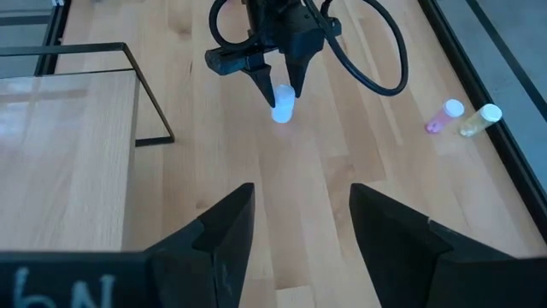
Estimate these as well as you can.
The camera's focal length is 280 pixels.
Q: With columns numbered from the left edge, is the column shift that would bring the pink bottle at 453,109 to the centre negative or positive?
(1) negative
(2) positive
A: 1
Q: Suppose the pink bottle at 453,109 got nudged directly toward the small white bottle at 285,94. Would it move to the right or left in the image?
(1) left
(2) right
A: 1
